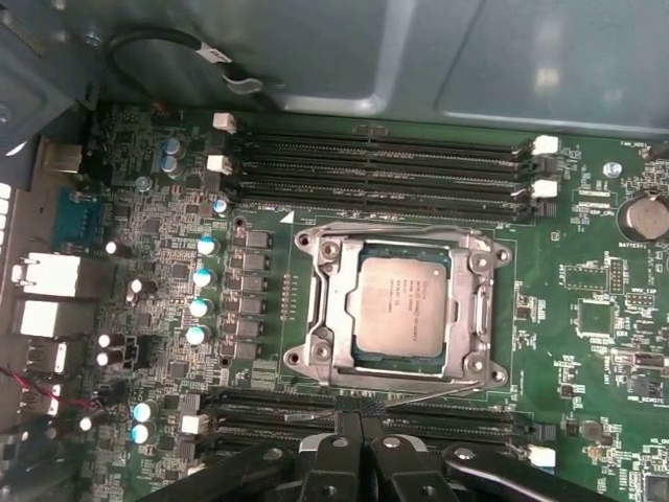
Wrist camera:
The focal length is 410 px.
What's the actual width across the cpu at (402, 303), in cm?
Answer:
Roughly 4.5 centimetres
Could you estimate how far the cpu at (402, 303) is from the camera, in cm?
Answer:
Roughly 18.9 centimetres
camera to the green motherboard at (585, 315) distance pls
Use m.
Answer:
Roughly 0.195 metres
